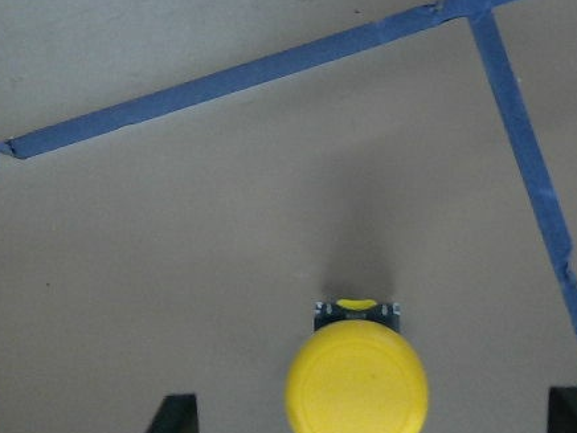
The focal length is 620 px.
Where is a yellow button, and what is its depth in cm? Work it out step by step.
Pixel: (357, 380)
Opposite edges: (286, 394), (428, 394)
Apparent size = 428 − 286 = 142 px
Real size ≈ 4.1 cm
Depth = focal length × real size ÷ apparent size = 620 × 4.1 ÷ 142 = 17.9 cm
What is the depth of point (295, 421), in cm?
17.7
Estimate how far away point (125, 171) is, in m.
0.251
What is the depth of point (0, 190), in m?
0.254
